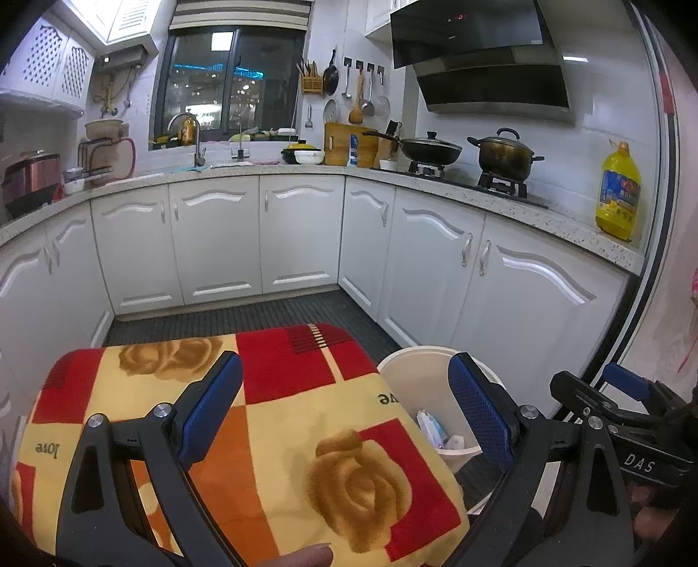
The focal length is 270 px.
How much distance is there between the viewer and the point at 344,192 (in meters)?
1.41

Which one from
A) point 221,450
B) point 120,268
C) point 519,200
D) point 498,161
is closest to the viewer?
point 221,450

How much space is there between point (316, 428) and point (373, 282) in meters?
1.04

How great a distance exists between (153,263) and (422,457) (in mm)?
1392

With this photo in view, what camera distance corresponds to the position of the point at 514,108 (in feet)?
2.80

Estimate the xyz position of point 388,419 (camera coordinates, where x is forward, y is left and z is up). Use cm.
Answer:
(29.8, -5.2, -16.3)

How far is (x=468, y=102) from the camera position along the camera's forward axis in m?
1.03

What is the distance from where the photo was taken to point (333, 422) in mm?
289

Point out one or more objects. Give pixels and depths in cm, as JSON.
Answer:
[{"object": "trash", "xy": [432, 428], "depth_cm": 53.6}, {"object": "bin", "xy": [410, 375], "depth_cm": 54.5}, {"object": "blanket", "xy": [279, 436], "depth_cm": 26.3}]

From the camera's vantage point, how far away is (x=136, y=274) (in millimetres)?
1076

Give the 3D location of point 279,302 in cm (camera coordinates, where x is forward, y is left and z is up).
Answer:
(150.5, 37.5, -9.4)

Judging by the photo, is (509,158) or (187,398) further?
(509,158)

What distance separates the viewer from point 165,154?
4.213ft

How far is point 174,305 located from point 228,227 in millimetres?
523

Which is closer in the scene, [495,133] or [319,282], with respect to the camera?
[495,133]

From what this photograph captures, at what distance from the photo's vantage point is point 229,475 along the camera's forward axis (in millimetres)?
206

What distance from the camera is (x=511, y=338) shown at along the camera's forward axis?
2.105ft

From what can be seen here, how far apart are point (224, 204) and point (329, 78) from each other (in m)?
1.11
